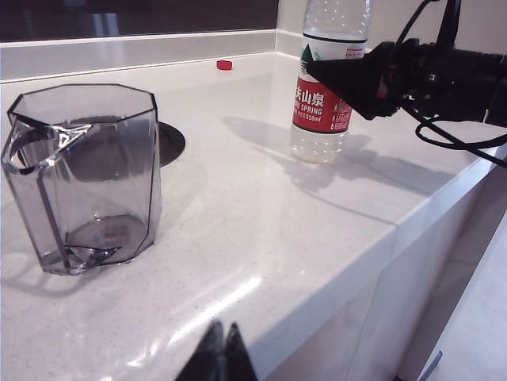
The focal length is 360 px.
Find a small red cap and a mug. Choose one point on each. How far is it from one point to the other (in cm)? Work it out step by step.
Small red cap: pixel (225, 65), depth: about 74.5 cm
Mug: pixel (87, 175), depth: about 19.0 cm
Offset across the image: about 25.2 cm
Depth offset = 74.5 - 19.0 = 55.5 cm
Distance = sqrt(offset across the image^2 + depth offset^2) = sqrt(25.2^2 + 55.5^2) = 61.0 cm
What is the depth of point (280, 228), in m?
0.291
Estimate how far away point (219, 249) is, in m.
0.264
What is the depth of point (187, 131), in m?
0.449
